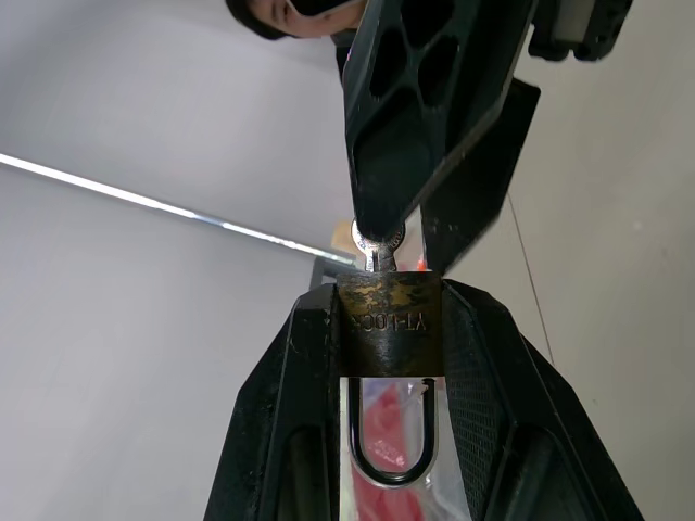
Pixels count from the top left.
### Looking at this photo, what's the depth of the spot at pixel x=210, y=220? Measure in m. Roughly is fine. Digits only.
1.06

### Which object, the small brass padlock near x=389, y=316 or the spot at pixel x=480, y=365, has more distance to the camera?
small brass padlock near x=389, y=316

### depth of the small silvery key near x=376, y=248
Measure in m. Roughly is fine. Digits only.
0.10

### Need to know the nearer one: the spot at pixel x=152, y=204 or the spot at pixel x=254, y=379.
spot at pixel x=254, y=379

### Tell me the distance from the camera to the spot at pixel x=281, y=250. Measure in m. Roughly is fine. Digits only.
1.07

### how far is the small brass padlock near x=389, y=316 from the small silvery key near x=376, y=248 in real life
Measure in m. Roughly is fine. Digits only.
0.02

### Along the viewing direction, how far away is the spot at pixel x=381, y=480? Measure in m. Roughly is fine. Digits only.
0.11

